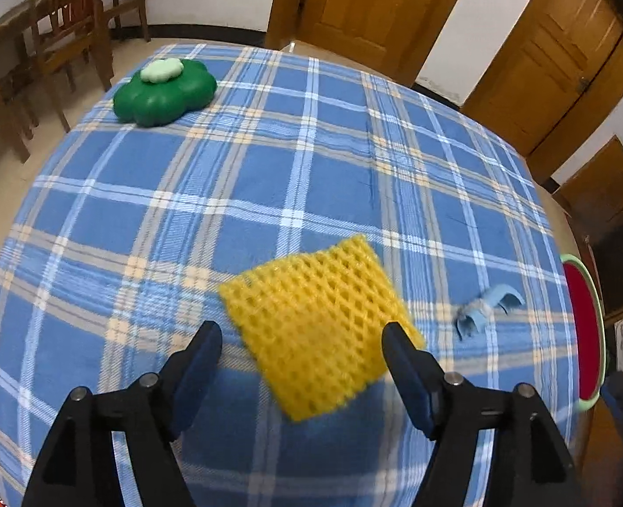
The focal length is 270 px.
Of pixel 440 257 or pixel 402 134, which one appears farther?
pixel 402 134

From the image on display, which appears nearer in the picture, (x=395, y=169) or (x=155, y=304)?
(x=155, y=304)

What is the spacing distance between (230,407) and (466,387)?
103 millimetres

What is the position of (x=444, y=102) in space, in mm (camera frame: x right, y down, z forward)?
(872, -977, 1393)

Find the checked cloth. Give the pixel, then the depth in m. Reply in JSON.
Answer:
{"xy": [221, 193], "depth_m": 0.162}

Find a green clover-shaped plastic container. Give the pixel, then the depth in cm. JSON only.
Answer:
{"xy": [164, 94], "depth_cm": 16.2}

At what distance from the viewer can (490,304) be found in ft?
0.496

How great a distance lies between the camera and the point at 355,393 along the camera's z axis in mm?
125

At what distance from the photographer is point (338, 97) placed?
0.804ft

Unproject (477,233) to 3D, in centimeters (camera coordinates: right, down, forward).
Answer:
(14.5, -1.8, 20.3)

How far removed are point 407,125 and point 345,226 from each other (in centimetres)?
16.6

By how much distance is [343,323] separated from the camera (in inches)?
5.21

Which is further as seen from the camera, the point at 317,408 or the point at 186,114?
the point at 186,114

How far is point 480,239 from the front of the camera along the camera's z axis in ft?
0.658

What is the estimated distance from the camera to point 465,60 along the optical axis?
1094 millimetres

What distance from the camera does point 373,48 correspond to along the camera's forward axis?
1409mm

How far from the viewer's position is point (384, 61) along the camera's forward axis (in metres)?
1.456

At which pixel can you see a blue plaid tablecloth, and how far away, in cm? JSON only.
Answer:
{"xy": [264, 175], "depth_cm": 17.5}

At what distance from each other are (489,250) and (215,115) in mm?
260

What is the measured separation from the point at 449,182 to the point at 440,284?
0.112 m

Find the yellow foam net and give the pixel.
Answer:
[319, 331]
